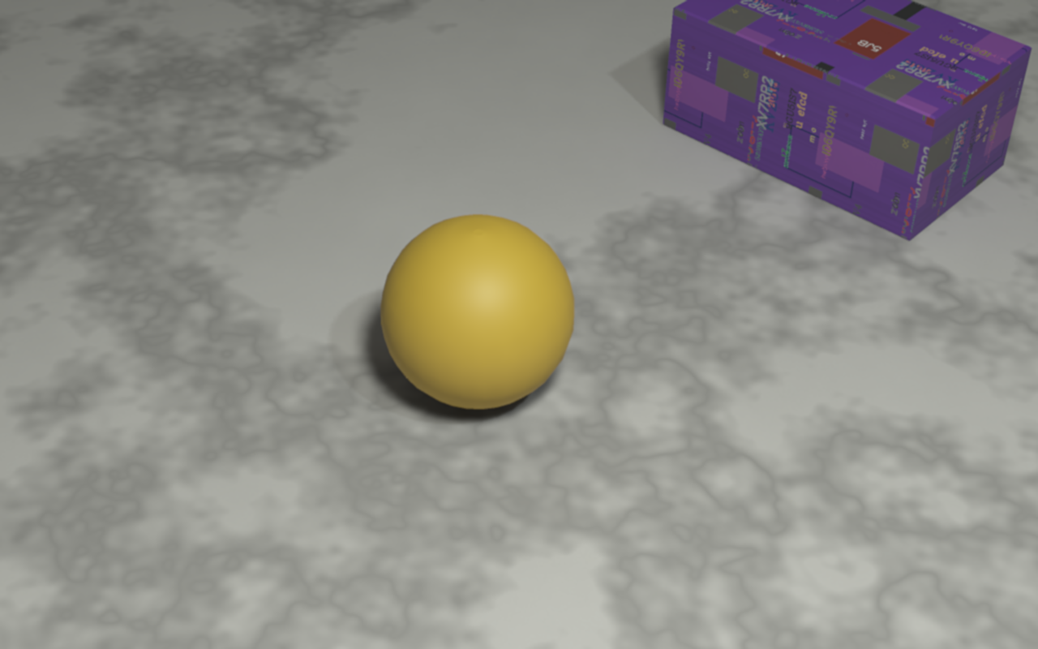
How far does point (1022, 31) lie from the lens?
0.81 meters

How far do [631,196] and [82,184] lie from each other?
0.23 metres

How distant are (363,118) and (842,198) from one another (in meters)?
0.21

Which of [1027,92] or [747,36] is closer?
[747,36]

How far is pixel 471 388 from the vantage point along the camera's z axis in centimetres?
55.9

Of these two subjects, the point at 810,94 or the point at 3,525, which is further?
the point at 810,94

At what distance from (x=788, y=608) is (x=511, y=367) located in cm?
11.8

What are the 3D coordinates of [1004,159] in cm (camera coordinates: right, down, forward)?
(20.6, -7.0, 71.5)

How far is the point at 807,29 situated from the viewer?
2.256ft

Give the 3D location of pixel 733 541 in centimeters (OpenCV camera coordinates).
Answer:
(6.9, 7.0, 54.4)

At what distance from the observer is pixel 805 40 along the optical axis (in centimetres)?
68.1

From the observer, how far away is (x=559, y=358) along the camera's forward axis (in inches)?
22.48

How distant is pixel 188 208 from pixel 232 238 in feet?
0.09

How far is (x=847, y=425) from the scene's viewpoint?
1.930 feet

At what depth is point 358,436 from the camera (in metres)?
0.58

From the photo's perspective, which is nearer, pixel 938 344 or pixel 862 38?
pixel 938 344

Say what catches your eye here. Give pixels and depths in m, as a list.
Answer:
- ball (478,311): 0.546 m

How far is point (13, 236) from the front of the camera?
663 millimetres
